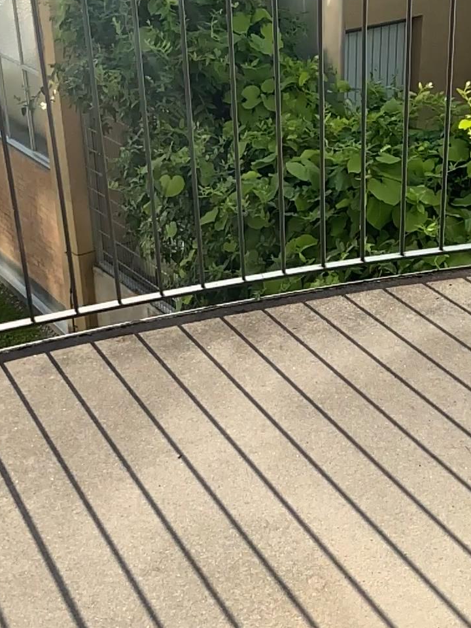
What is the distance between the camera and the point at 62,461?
2423mm

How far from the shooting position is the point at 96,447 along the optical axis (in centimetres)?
248

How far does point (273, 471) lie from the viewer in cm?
237

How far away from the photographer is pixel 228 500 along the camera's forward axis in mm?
2282

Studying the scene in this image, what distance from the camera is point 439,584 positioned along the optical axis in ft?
6.69

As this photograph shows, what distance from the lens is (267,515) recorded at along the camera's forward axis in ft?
7.33

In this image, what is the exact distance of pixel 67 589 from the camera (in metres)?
2.04
